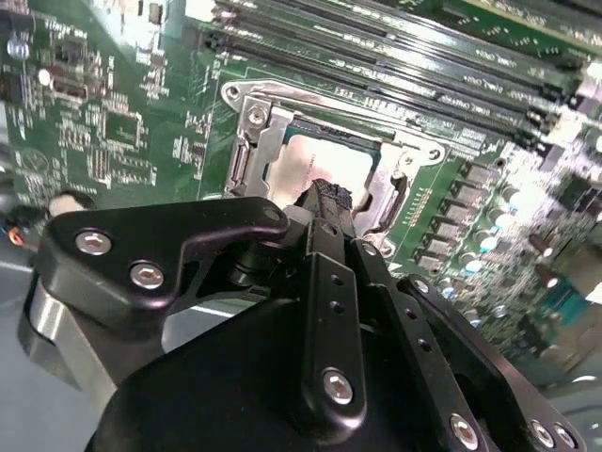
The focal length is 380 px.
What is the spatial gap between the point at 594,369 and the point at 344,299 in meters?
0.186

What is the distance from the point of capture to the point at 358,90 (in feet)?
0.510

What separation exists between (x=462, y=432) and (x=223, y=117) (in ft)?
0.471

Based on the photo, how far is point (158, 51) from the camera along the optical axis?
0.493 ft

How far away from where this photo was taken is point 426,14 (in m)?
0.135

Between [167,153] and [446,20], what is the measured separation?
0.128 meters

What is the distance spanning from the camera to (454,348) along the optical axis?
10.1cm

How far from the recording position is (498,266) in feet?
0.668

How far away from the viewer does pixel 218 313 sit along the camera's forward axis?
0.212 meters

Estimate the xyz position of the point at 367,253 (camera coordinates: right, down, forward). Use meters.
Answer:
(0.023, 0.010, 0.124)

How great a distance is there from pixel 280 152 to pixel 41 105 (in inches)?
4.23

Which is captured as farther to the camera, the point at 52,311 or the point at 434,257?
the point at 434,257

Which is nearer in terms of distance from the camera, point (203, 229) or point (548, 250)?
point (203, 229)

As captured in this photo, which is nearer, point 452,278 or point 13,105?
point 13,105

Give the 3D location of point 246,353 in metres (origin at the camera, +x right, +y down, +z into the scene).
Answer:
(-0.010, 0.024, 0.069)

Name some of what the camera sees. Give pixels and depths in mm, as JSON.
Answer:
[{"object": "chip", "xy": [330, 162], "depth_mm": 166}]

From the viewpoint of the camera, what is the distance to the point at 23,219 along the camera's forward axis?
0.180 m

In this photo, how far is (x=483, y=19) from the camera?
122 millimetres
